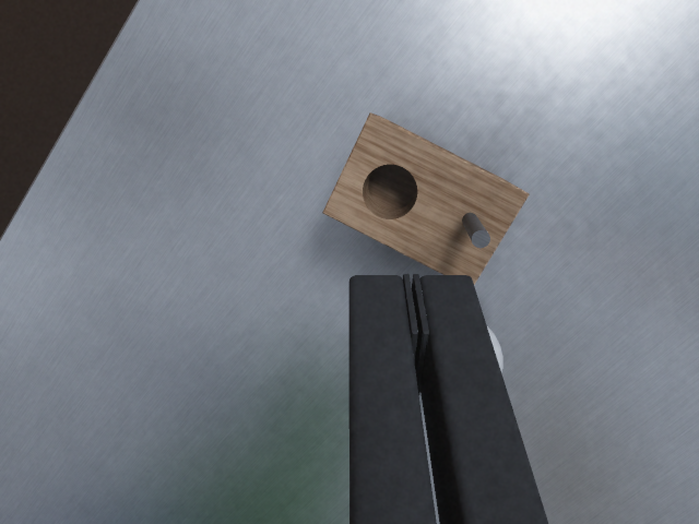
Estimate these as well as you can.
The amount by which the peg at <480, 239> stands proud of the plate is 3.1 centimeters.
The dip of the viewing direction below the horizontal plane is 73°.
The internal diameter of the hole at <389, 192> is 2.0 centimeters.
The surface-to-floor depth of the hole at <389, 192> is 2.3 centimeters.
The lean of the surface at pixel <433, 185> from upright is 90°.
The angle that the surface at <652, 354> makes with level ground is 0°.
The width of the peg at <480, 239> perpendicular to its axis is 0.5 centimeters.
